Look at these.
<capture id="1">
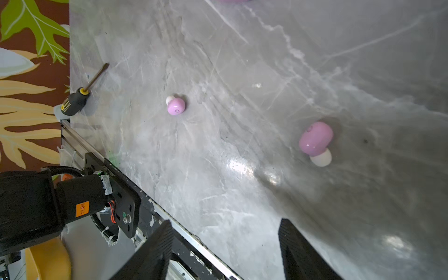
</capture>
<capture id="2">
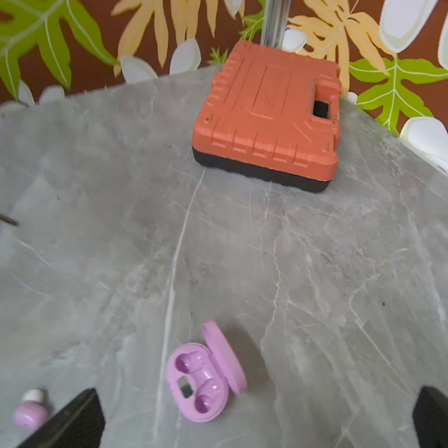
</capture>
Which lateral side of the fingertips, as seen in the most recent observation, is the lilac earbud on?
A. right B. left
B. left
